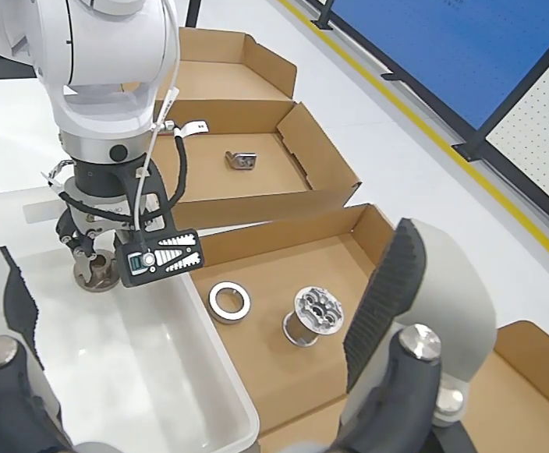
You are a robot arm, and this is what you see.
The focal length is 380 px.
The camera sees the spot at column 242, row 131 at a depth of 63.4 cm.
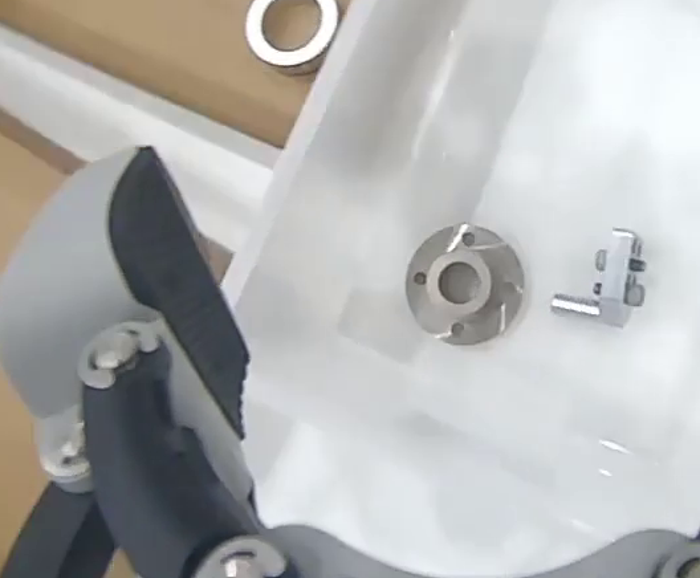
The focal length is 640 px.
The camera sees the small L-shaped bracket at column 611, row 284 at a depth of 27.4 cm.
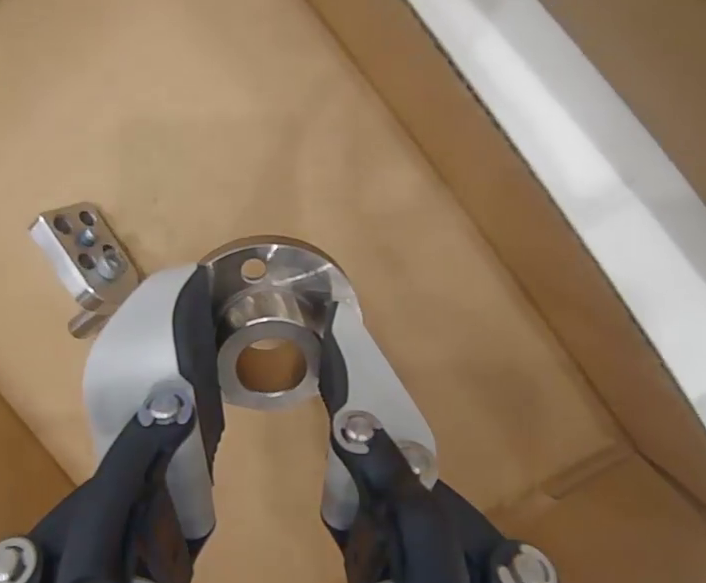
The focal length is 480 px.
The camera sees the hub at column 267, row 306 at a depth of 12.6 cm.
